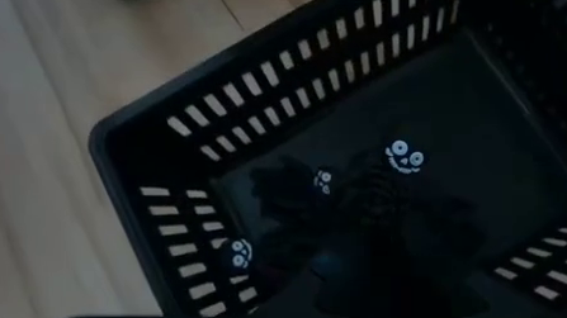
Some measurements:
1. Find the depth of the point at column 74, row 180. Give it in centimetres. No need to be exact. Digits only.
19
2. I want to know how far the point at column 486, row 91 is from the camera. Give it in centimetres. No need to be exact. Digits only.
16
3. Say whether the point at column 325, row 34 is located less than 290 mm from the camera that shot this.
Yes
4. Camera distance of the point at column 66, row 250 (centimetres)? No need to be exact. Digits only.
18
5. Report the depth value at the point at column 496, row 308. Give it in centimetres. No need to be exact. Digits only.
6
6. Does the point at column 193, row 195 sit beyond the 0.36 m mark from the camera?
No
